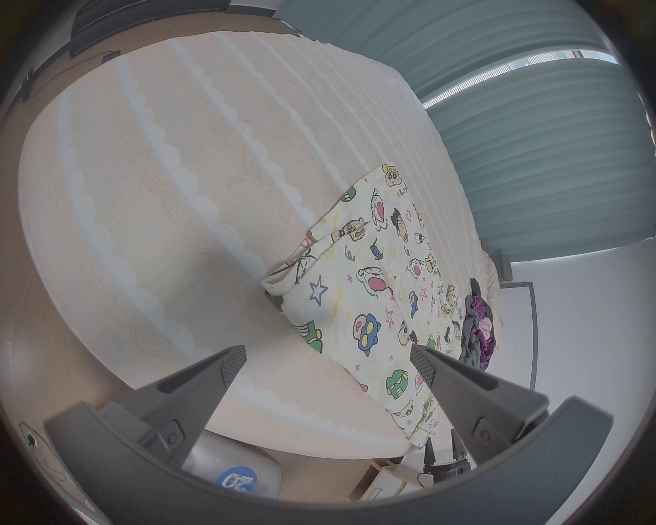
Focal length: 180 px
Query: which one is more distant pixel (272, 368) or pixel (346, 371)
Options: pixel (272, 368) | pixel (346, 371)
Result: pixel (346, 371)
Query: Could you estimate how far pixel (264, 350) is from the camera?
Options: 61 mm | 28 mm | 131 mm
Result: 131 mm
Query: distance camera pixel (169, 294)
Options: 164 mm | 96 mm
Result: 96 mm
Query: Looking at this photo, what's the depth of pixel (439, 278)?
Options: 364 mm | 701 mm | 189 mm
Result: 364 mm
